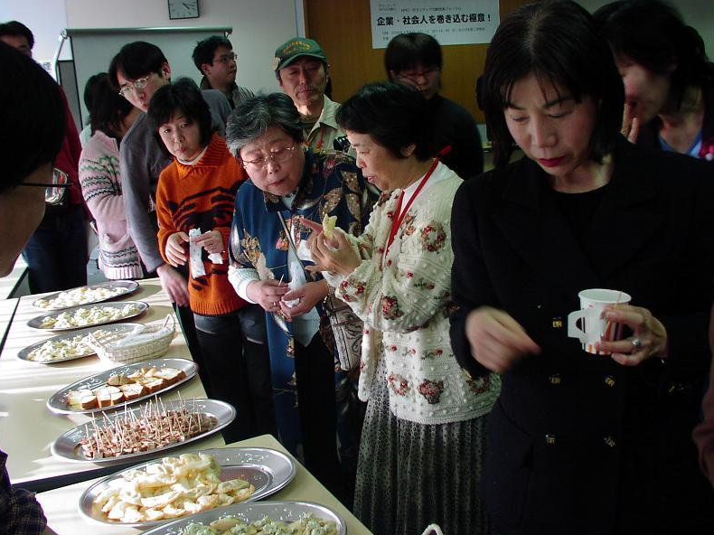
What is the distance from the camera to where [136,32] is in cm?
499

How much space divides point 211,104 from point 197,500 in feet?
8.38

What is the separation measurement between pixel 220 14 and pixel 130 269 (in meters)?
3.00

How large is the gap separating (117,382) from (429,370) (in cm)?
91

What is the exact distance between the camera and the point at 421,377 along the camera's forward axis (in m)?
1.79

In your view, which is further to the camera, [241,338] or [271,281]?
[241,338]

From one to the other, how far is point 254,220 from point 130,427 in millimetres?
890

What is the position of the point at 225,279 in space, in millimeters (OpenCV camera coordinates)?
(-514, 48, 2675)

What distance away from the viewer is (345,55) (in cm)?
595

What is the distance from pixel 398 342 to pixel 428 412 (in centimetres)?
20

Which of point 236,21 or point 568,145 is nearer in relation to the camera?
point 568,145

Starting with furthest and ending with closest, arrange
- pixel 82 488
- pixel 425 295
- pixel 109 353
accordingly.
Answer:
1. pixel 109 353
2. pixel 425 295
3. pixel 82 488

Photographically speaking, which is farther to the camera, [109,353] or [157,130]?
[157,130]

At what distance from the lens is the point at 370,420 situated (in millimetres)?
1976

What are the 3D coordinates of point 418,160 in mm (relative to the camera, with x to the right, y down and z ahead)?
(169, -296, 1892)

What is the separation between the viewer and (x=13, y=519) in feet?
3.33

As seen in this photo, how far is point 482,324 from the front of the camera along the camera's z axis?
46.6 inches

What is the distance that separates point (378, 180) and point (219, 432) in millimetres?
798

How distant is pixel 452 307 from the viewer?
5.88 feet

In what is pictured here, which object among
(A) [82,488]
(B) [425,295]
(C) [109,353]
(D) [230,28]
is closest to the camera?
(A) [82,488]

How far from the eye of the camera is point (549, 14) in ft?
3.68

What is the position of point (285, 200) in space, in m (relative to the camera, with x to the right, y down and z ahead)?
(-0.24, -0.23, 2.33)

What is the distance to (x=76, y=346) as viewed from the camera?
2434mm
